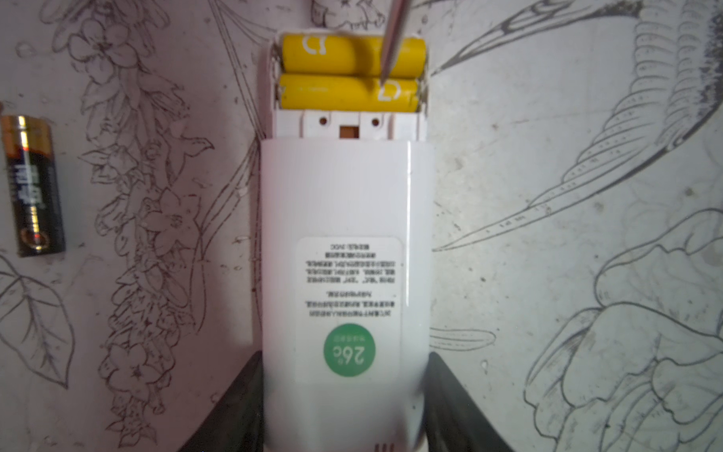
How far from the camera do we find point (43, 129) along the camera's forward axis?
0.082 meters

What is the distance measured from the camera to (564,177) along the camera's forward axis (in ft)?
0.337

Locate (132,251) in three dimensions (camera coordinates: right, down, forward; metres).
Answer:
(-0.083, 0.008, 0.091)

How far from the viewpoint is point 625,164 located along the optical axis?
0.104 metres

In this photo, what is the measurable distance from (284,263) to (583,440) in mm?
130

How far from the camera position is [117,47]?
0.283 ft

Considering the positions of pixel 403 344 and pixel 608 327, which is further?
pixel 608 327

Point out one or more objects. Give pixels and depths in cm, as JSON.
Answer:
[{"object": "white remote control", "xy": [345, 231], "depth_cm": 7.8}]

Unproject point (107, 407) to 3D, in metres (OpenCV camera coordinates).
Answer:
(-0.094, 0.063, 0.094)

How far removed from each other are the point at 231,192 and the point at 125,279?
49 mm

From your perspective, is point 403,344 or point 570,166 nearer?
point 403,344

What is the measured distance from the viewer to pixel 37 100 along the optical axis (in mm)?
85

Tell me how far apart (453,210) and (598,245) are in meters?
0.056

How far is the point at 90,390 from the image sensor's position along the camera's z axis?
0.306ft

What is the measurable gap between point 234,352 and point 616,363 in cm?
14.3

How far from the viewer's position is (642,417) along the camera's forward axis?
0.112 meters

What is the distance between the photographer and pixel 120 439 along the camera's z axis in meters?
0.095
